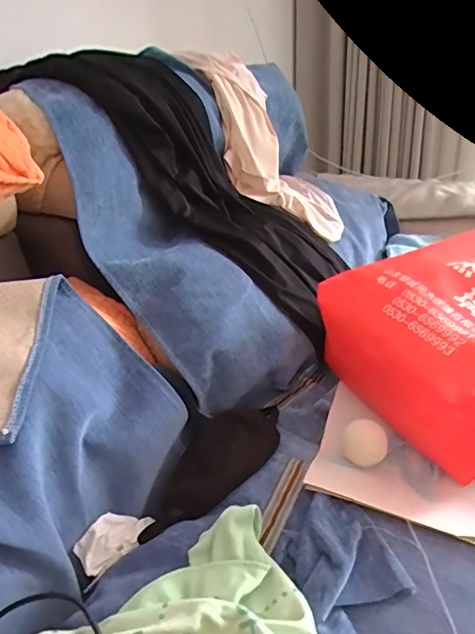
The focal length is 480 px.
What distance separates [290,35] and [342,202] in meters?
1.03

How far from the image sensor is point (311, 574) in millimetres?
451

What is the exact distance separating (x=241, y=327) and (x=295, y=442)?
0.589 feet

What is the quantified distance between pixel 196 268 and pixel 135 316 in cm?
11.9

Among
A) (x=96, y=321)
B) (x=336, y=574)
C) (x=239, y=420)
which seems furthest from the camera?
(x=96, y=321)

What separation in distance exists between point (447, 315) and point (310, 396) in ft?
0.74

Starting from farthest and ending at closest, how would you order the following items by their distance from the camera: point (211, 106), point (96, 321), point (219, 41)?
point (219, 41) → point (211, 106) → point (96, 321)

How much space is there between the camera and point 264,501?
54.2 centimetres

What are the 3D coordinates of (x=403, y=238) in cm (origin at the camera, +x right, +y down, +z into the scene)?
(39.3, -18.5, 113.0)

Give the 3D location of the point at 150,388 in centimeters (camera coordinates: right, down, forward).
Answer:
(-11.4, 9.3, 62.7)

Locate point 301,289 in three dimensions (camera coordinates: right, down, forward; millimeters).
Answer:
(105, -45, 784)

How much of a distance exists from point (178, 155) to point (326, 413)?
0.49 meters

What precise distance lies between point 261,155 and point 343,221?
227mm

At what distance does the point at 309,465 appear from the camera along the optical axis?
0.57 metres

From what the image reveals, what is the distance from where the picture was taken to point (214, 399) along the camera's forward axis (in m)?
0.68

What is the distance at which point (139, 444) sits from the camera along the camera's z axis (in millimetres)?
580

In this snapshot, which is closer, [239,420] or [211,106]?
[239,420]

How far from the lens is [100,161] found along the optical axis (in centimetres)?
74.4

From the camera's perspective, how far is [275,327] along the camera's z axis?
73.7 cm

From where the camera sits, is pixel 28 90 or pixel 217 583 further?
pixel 28 90

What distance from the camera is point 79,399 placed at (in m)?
0.57

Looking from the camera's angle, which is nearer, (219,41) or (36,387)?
(36,387)

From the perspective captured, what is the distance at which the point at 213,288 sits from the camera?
72.6 cm
